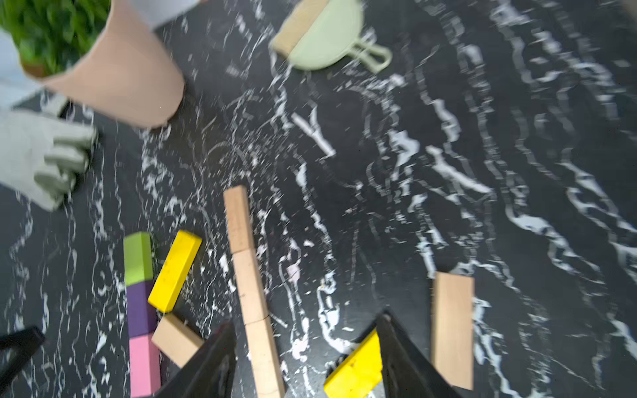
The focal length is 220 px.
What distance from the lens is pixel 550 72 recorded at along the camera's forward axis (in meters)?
0.241

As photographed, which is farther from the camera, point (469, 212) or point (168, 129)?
point (168, 129)

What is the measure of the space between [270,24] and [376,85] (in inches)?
7.70

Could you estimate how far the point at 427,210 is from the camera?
0.242 metres

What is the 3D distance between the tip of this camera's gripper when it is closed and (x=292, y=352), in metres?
0.184

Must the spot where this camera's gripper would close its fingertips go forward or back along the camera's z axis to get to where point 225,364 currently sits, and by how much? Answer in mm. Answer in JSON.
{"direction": "back", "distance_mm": 25}

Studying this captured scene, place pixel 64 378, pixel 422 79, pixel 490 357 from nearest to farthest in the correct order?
pixel 490 357, pixel 422 79, pixel 64 378

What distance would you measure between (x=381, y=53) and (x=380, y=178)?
0.512 feet

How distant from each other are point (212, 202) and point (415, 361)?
0.962 feet

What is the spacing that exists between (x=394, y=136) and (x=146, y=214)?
35.8cm

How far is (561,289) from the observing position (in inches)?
8.02

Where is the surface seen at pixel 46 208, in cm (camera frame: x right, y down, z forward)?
(-43.7, 1.0, 37.1)

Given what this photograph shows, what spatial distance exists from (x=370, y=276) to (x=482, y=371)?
124mm

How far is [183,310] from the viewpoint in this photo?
0.936 ft

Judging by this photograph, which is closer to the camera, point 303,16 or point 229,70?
point 303,16

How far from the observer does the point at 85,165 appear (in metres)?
0.367

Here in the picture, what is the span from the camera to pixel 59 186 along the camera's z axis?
0.362 meters

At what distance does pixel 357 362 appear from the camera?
0.214 m

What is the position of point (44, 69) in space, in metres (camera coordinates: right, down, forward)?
(-0.287, -0.135, 0.242)

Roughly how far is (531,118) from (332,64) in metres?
0.234

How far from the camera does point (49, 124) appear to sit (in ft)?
1.295

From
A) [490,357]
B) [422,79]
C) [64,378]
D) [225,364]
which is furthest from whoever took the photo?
[64,378]

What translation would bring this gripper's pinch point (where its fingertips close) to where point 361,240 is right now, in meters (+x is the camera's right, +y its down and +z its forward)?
(0.059, -0.009, 0.156)

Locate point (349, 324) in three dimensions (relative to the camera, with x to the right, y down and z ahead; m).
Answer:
(0.043, 0.123, 0.238)

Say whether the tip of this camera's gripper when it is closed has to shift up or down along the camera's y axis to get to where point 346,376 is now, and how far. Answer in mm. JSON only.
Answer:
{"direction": "down", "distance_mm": 106}

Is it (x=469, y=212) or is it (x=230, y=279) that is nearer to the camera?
(x=469, y=212)

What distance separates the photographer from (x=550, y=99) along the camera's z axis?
23.6 centimetres
